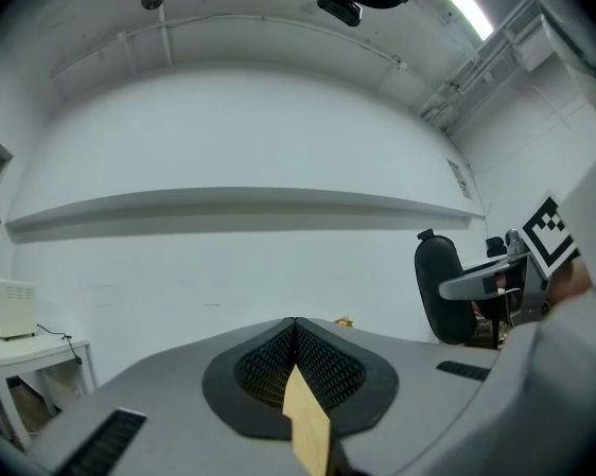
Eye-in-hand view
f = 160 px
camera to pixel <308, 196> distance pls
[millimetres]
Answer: That's 813 millimetres.
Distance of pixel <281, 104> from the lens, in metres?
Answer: Roughly 0.898 metres from the viewpoint.
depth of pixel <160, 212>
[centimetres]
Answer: The camera is 68.3 centimetres from pixel <160, 212>.
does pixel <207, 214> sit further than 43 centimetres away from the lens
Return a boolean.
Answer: True
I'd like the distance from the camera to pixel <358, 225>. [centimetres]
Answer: The depth is 97.0 centimetres.
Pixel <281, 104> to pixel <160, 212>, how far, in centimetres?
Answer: Roughly 101.0 centimetres.
